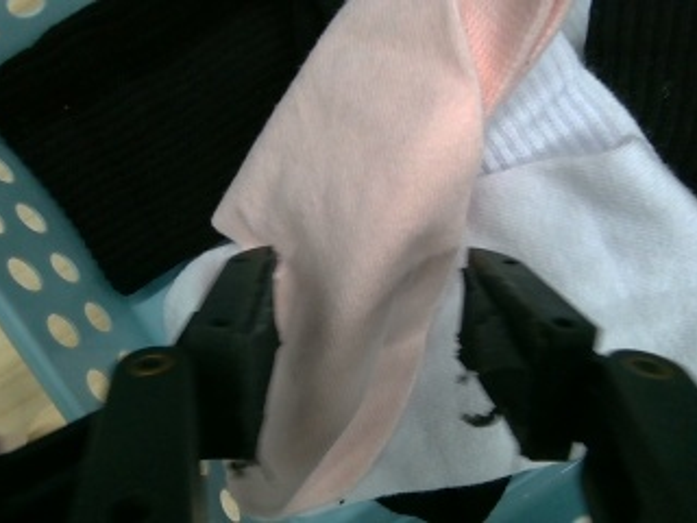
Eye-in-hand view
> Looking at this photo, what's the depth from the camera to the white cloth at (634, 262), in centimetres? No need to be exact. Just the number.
11
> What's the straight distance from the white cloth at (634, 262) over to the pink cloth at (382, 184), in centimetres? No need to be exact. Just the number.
6
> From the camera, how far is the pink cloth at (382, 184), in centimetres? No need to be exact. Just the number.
9
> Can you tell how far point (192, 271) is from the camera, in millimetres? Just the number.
129
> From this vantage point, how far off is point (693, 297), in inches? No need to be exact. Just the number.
4
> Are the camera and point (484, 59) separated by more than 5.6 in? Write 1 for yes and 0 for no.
0
